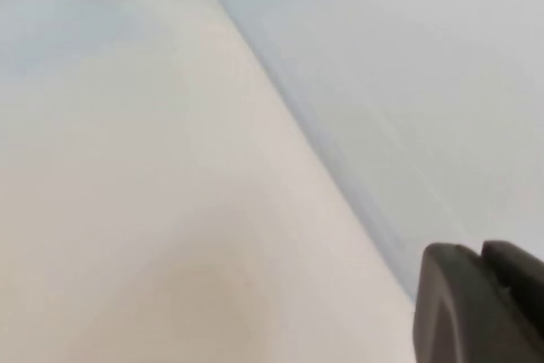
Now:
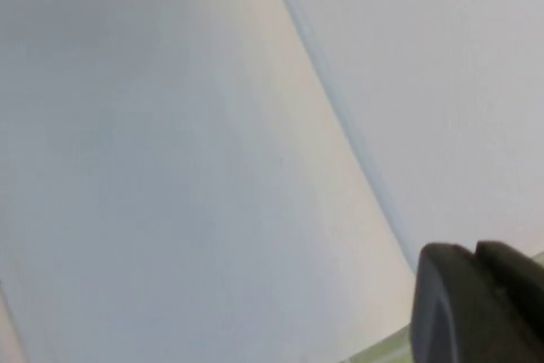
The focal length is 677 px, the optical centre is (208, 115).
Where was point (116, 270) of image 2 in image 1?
out of view
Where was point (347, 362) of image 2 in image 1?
out of view
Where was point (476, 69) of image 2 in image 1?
out of view
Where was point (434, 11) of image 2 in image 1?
[526, 16]
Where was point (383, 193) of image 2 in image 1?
hidden
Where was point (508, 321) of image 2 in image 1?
on the gripper
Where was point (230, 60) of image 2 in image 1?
[209, 140]
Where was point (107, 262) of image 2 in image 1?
out of view
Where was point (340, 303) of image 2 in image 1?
out of view
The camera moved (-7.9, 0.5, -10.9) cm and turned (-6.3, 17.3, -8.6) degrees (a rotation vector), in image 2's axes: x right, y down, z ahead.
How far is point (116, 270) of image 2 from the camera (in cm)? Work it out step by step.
In image 1: out of view, so can't triangulate
Depth by eye: about 30.6 cm
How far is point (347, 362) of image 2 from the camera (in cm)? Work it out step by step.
In image 1: out of view, so can't triangulate
Depth by eye: about 30.9 cm
